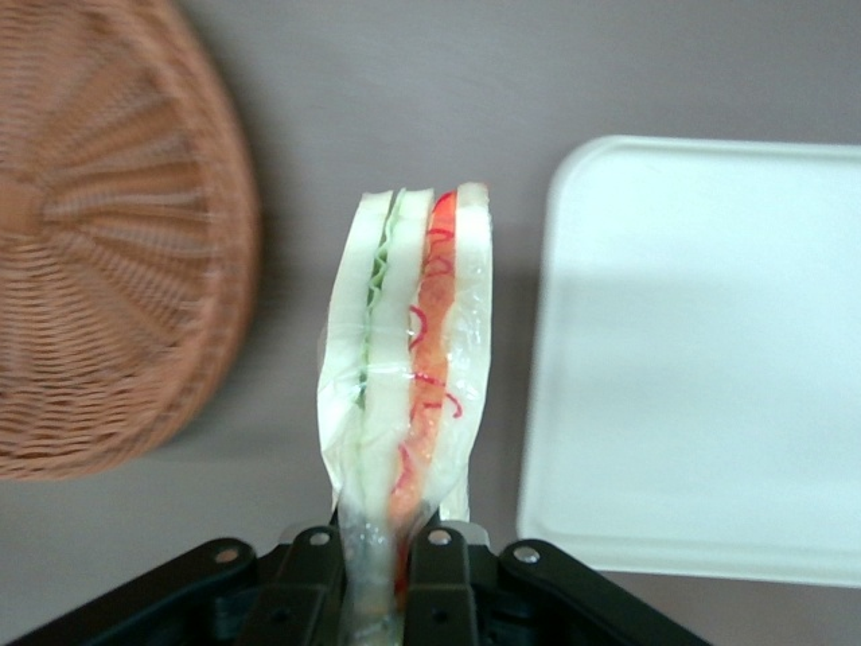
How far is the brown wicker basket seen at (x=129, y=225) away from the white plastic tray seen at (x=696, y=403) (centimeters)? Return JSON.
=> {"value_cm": 34.3}
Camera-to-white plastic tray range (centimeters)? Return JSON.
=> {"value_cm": 31.5}
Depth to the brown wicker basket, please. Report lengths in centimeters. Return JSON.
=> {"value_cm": 28.6}
